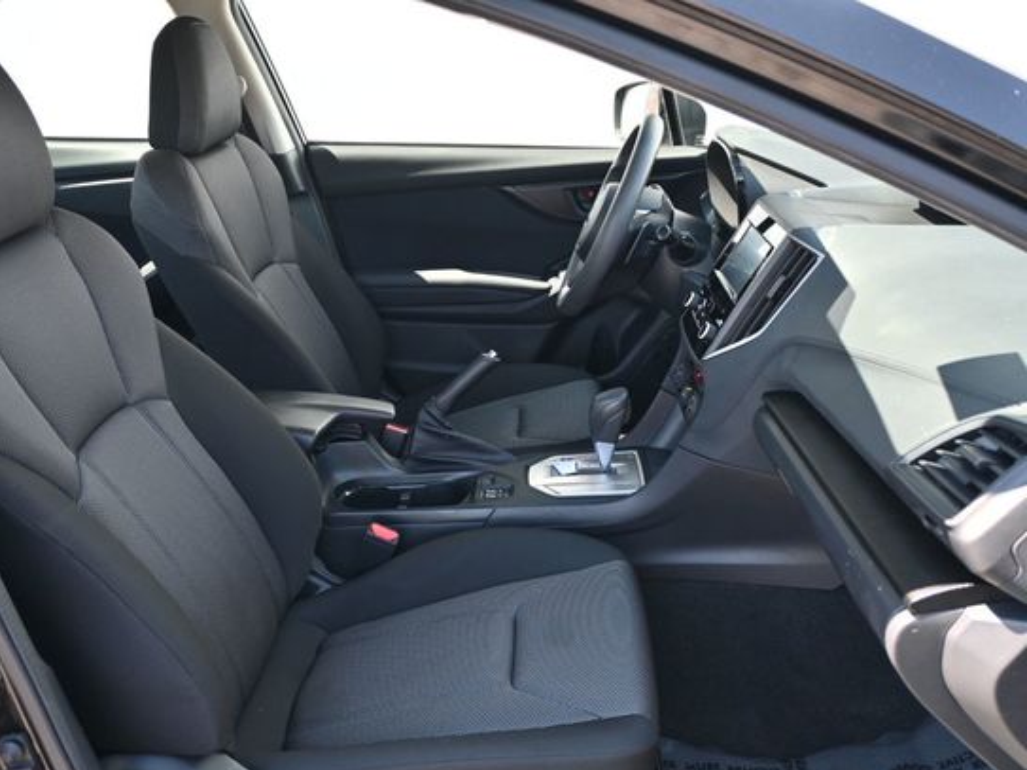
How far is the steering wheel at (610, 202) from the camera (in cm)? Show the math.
Opposite edges: (660, 115), (568, 315)
True span ≈ 37.6 cm
Apparent span = √((660 − 568)² + (315 − 115)²) = 220 px
Focal length ≈ 1010 px
Depth = focal length × true span ÷ apparent span = 1010 × 37.6 ÷ 220 = 172.6 cm
